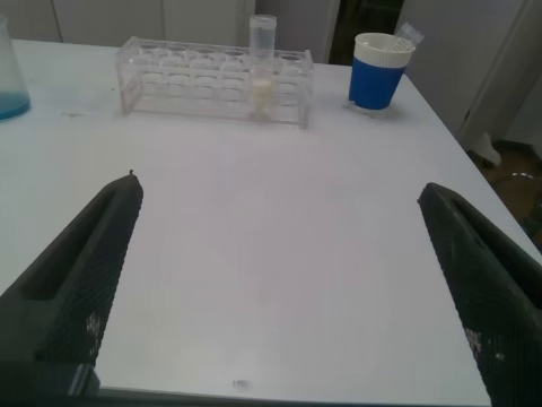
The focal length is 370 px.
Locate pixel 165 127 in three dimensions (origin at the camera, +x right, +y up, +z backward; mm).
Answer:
(-131, 94, -446)

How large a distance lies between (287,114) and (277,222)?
0.208 meters

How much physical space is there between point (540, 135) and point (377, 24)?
3.623ft

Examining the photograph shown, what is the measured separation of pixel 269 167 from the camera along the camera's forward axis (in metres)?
0.402

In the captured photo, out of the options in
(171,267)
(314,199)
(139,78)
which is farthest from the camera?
(139,78)

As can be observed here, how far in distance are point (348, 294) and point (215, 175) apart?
7.17 inches

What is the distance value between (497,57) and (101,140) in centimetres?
152.4

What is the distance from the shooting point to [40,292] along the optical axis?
2.88 inches

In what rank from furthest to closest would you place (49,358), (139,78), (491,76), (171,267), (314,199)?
(491,76), (139,78), (314,199), (171,267), (49,358)

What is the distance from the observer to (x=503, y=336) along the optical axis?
7.8 centimetres

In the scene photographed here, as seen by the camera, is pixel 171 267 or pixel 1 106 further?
pixel 1 106

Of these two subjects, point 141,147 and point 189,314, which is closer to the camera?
point 189,314

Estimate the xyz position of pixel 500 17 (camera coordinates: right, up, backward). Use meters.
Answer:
(0.816, 0.661, -1.349)

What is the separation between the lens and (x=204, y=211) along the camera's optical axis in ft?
1.106

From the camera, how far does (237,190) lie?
367 millimetres

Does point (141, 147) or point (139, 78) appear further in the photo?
point (139, 78)

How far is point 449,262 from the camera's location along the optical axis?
0.326 feet

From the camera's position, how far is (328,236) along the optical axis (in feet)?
1.079

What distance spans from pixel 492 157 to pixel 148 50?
1727mm

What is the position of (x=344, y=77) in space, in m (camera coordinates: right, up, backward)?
(0.123, 0.210, -0.622)

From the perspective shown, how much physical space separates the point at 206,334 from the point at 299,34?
1.172m

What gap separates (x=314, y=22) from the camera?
1171 millimetres

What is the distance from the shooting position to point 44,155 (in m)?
0.380
